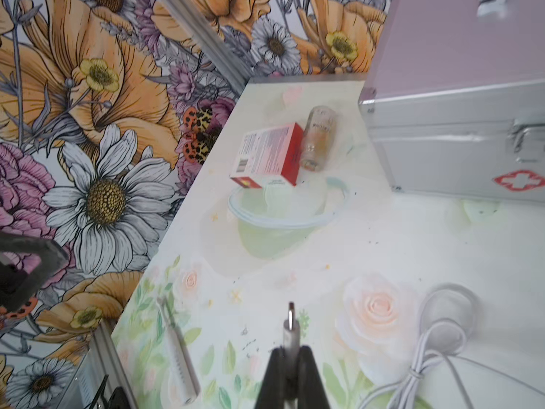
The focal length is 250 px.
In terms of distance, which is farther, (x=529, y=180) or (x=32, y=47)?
(x=32, y=47)

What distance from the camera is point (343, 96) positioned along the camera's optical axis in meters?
0.473

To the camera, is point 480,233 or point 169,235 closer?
point 480,233

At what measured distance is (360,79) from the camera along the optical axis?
0.474 m

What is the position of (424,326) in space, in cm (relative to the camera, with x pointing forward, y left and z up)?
(26.0, -17.3, -12.9)

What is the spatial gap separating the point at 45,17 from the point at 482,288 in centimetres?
77.8

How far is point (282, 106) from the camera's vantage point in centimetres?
58.1

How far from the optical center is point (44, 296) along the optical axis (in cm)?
57.7

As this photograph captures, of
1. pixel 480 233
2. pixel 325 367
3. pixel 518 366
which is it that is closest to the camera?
pixel 518 366

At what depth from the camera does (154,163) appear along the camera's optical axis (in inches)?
25.84

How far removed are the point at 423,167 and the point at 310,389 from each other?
0.263m

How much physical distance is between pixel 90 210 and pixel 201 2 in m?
0.498

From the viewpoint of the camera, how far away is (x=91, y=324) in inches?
25.49

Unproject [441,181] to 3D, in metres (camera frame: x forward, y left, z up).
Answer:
(0.270, -0.196, 0.024)

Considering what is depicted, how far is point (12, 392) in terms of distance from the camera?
1.896 ft

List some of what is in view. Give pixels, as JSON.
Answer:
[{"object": "charging plug", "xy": [290, 326]}]

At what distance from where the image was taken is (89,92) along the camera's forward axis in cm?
55.0

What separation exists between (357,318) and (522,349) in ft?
0.522
